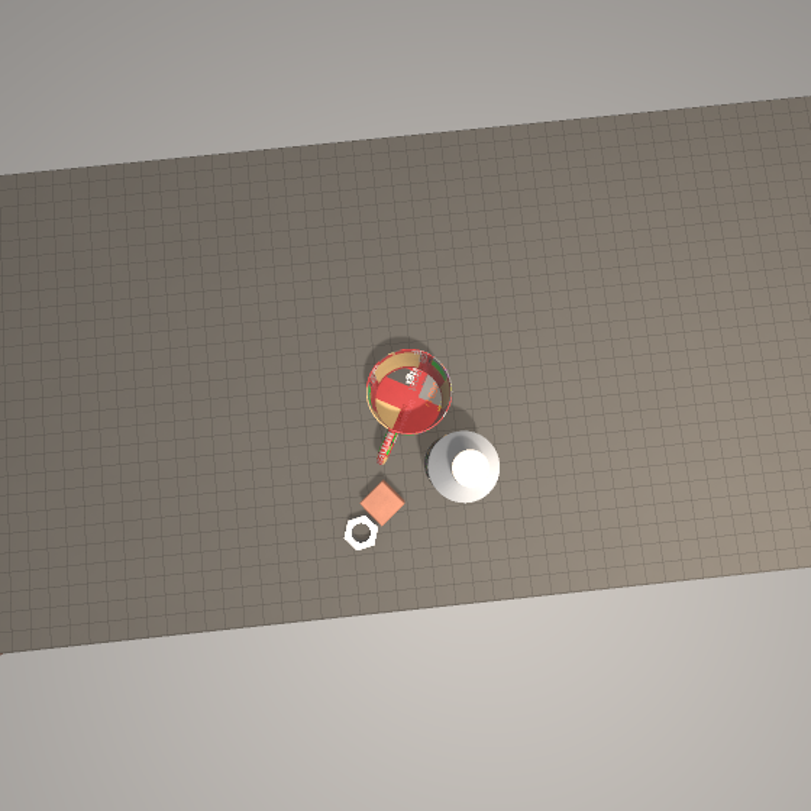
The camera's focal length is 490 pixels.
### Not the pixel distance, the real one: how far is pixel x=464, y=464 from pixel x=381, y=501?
14.2 cm

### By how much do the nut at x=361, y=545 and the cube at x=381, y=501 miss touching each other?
0.6 cm

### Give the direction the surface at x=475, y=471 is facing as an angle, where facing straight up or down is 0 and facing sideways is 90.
0 degrees

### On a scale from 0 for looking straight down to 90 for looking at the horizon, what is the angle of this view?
5 degrees

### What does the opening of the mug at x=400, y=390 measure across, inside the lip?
7.8 cm

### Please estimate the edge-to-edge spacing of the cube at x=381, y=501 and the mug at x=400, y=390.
1.9 cm

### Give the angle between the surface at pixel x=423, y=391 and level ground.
0 degrees

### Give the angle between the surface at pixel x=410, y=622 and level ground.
0 degrees

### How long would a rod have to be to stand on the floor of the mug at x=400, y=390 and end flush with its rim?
8.6 cm

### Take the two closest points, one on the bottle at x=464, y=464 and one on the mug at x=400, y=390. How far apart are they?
1.3 cm

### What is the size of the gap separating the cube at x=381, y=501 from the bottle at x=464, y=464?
3.5 cm

